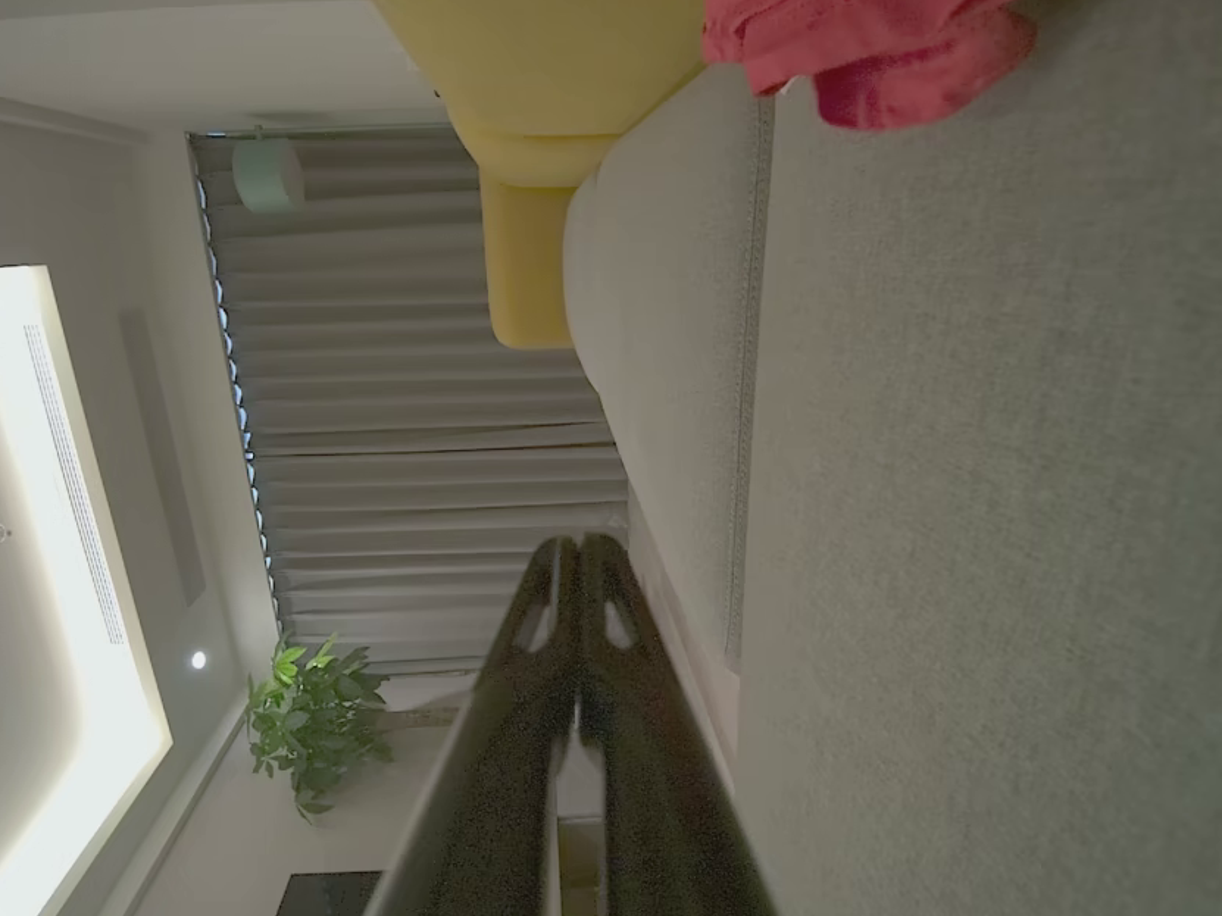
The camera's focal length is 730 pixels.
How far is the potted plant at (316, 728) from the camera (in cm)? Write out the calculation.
Actual span ≈ 59.1 cm
Opposite edges: (249, 736), (379, 721)
Apparent span = √((379 - 249)² + (736 - 721)²) = 131 px
Depth = focal length × actual span / apparent span = 730 × 59.1 / 131 = 329.3 cm
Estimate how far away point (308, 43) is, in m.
1.84
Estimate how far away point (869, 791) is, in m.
0.24
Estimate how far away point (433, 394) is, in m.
3.71
